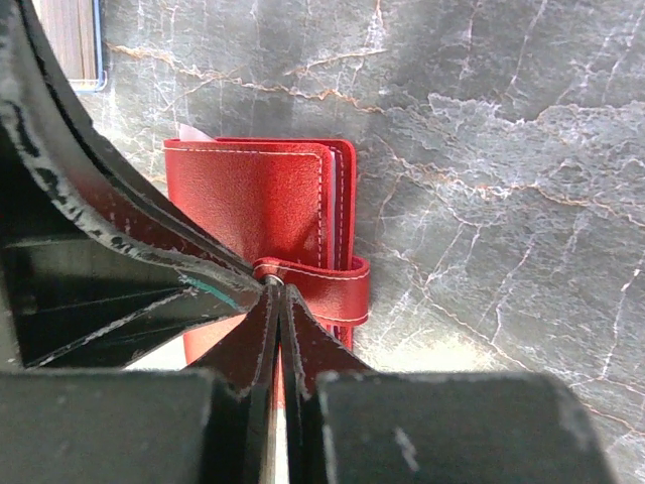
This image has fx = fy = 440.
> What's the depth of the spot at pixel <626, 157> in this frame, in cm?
The camera is 12.0 centimeters from the spot at pixel <626, 157>.
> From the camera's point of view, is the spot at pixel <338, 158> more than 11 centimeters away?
Yes.
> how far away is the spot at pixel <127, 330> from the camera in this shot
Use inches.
5.0 inches, roughly.
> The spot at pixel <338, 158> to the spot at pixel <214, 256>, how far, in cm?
Close to 5.1 centimeters.
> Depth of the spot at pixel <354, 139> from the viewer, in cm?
I'd estimate 14.9 centimeters.
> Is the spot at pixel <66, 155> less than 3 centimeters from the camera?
No.
